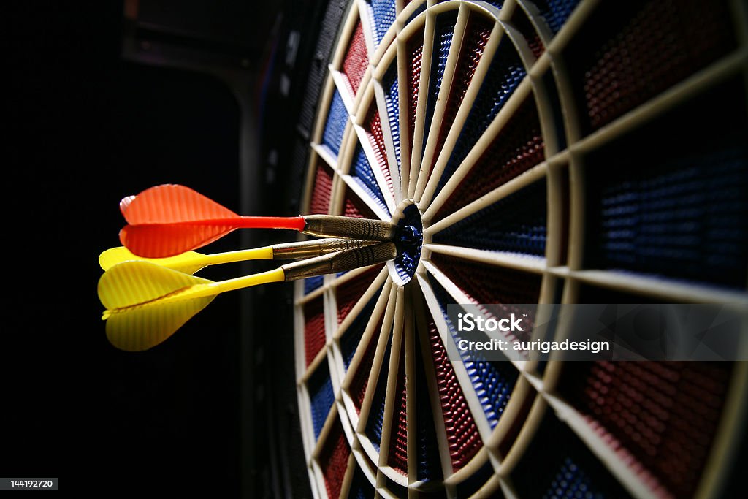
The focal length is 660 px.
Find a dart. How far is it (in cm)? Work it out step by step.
Location: (185, 294)
Edges: (102, 314), (397, 249)
Span in pixels = sqrt((397 - 102)**2 + (314 - 249)**2) = 302 px
Physical span ~ 11.7 cm
Distance = focal length * physical span / span in pixels = 660 * 11.7 / 302 = 25.6 cm
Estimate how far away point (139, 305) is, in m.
0.254
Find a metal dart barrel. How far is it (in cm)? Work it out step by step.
Location: (315, 248)
Edges: (272, 252), (376, 242)
Span in pixels = sqrt((376 - 272)**2 + (252 - 242)**2) = 104 px
Physical span ~ 4.4 cm
Distance = focal length * physical span / span in pixels = 660 * 4.4 / 104 = 27.9 cm
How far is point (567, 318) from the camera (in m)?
0.201
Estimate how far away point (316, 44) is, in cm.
37.4
